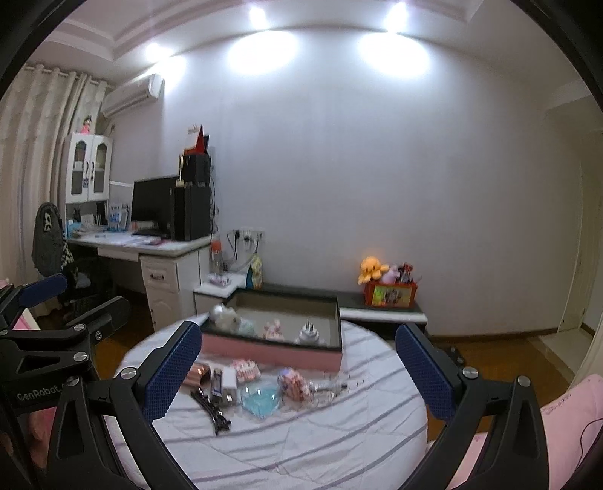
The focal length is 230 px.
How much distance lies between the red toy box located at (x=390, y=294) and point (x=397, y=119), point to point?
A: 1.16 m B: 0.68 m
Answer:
A
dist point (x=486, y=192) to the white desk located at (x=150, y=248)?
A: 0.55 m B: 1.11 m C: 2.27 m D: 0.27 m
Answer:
C
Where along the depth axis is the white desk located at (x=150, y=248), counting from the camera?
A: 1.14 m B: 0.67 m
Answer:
A
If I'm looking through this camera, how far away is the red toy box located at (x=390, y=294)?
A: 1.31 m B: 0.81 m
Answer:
A
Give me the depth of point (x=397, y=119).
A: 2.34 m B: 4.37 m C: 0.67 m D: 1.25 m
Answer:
D
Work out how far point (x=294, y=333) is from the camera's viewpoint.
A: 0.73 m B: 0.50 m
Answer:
B
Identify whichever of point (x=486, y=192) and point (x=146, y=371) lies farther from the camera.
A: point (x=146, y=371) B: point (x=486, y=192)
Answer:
B
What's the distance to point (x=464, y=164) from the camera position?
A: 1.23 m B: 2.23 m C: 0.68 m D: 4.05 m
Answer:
A
